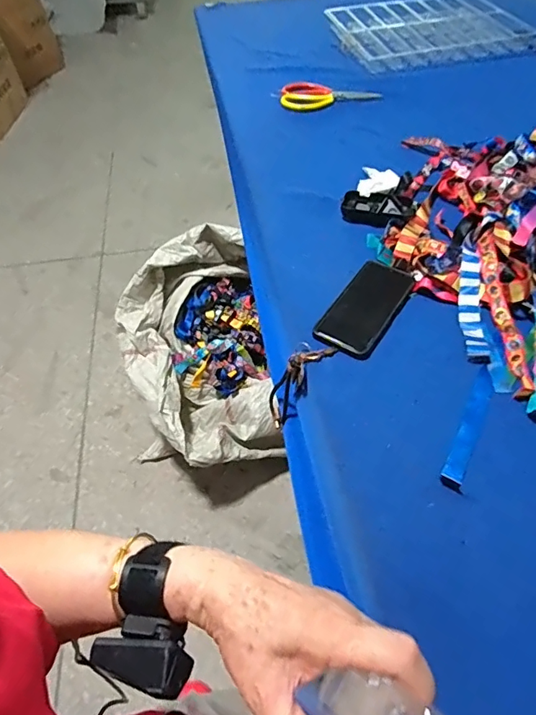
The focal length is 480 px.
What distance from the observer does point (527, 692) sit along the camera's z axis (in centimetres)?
41.8

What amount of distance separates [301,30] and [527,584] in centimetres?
138.7

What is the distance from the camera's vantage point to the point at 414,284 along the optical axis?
0.67m

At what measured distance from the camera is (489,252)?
0.67m

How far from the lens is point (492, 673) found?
16.93 inches

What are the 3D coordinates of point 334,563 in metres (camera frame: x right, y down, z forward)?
(0.072, 0.221, 0.514)

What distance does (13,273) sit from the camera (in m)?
1.86

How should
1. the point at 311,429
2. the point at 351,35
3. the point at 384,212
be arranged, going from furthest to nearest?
the point at 351,35 > the point at 384,212 > the point at 311,429

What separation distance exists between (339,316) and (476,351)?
173 mm

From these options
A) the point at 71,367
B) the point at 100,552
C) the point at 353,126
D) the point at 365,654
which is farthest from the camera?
the point at 71,367

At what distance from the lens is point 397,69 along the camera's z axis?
1148 millimetres

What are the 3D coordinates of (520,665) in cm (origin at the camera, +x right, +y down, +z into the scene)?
(22.6, 27.6, 43.0)

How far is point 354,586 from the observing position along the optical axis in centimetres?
48.4

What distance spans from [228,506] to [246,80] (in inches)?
40.98

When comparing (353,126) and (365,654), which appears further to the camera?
(353,126)

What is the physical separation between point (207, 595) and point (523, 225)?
620mm

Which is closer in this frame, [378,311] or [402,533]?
[402,533]

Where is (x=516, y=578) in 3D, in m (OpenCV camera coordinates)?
(0.236, 0.210, 0.456)

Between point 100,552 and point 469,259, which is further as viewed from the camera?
point 469,259

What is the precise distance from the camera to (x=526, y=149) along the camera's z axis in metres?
0.78

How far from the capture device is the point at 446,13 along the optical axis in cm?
128.5

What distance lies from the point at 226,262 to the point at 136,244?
82.4 centimetres

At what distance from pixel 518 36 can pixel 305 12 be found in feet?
1.89
